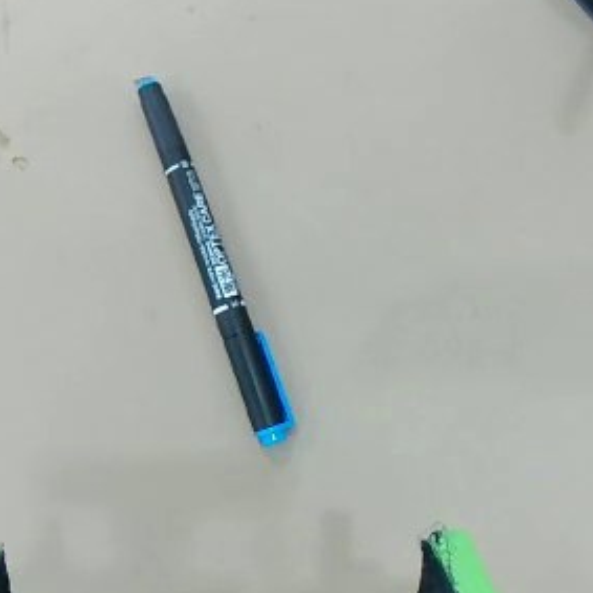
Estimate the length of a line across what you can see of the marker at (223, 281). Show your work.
Physical size ≈ 13.2 cm
Opposite edges: (154, 79), (279, 442)
Size in pixels = sqrt((279 - 154)^2 + (442 - 79)^2) = 384 px
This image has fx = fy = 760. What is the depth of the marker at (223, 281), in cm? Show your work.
Distance from the camera = focal length * physical size / size in pixels = 760 * 13.2 / 384 = 26.1 cm
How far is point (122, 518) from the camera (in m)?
0.25
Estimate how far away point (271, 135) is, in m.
0.26
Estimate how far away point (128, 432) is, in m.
0.25
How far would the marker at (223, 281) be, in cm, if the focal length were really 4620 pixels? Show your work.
Distance from the camera = focal length * physical size / size in pixels = 4620 * 13.2 / 384 = 158.8 cm
